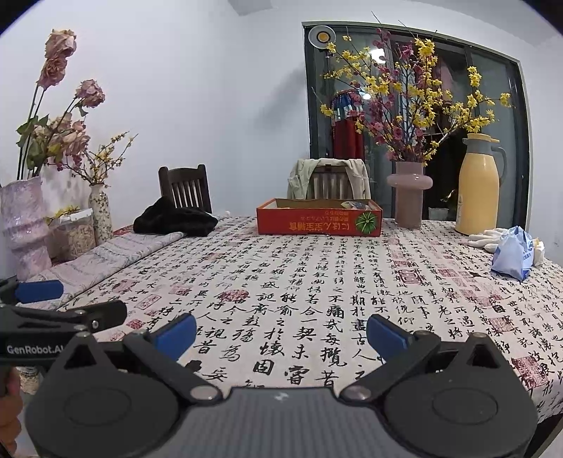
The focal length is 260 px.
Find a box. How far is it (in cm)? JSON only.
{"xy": [284, 217], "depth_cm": 67.5}
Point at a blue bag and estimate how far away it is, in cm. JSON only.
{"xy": [505, 261], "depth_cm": 36.0}
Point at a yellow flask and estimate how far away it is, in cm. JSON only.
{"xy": [479, 183], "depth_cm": 57.6}
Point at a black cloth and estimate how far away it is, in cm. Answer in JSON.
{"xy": [161, 218], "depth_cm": 72.6}
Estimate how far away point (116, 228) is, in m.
0.855
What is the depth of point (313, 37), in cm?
134.5
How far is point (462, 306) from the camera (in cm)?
29.6
